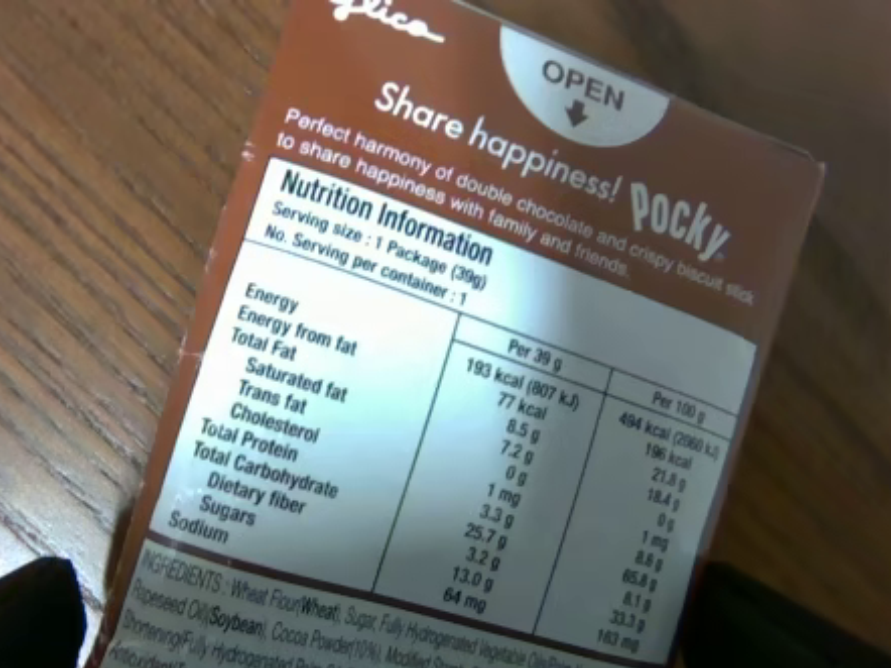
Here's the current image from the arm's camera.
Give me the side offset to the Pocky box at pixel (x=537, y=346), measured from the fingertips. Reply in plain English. I'd say 2.2 cm to the right.
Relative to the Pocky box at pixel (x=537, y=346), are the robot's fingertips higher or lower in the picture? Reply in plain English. In the picture, the robot's fingertips appear lower than the Pocky box at pixel (x=537, y=346).
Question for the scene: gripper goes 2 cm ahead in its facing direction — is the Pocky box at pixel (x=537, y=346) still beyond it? No.
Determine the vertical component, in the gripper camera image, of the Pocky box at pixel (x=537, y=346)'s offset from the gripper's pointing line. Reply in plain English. A correction of 3.6 cm up.
